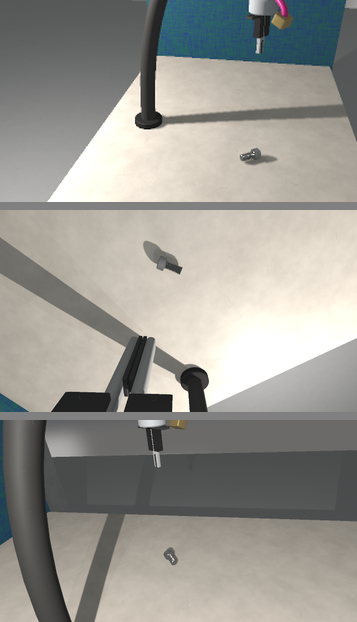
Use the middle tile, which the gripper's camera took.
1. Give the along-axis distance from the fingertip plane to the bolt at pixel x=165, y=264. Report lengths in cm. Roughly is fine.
29 cm.
